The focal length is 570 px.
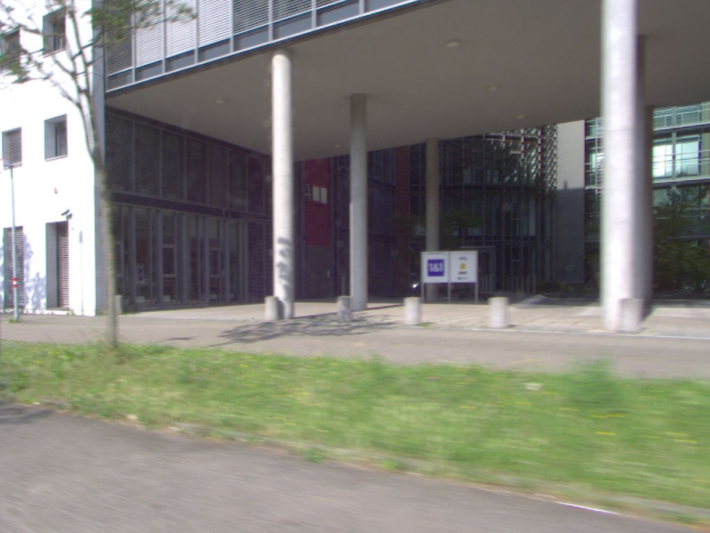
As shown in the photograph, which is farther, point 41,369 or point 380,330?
point 380,330

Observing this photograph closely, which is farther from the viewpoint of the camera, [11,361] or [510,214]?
[510,214]

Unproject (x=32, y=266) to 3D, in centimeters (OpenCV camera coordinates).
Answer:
(-1162, -2, 1957)

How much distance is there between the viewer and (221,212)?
24.9 meters

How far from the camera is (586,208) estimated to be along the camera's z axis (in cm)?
4373

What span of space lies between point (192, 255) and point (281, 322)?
14841 millimetres

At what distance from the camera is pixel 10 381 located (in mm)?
6868

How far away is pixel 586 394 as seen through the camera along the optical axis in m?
5.45

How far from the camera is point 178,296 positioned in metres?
22.6

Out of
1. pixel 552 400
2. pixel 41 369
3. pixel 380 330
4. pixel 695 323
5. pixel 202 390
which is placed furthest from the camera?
pixel 695 323

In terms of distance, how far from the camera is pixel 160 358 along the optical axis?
8.31 meters

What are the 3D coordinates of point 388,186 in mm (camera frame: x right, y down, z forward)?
(2271, -5317, 40681)

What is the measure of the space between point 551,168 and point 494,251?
8815 mm

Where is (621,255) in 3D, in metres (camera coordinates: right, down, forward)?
(5.12, -0.19, 11.80)

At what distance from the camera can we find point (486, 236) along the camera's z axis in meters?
42.0

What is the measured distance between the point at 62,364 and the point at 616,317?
10.1 metres

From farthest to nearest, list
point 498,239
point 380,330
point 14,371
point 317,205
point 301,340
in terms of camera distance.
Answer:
point 498,239, point 317,205, point 380,330, point 301,340, point 14,371

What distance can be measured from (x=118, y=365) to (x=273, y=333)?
462 centimetres

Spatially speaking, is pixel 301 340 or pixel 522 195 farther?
pixel 522 195

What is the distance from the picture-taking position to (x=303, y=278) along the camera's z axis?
30.5 m

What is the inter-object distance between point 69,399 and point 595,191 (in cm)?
4302

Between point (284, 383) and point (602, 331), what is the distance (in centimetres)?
790

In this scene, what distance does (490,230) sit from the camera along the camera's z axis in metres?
45.2
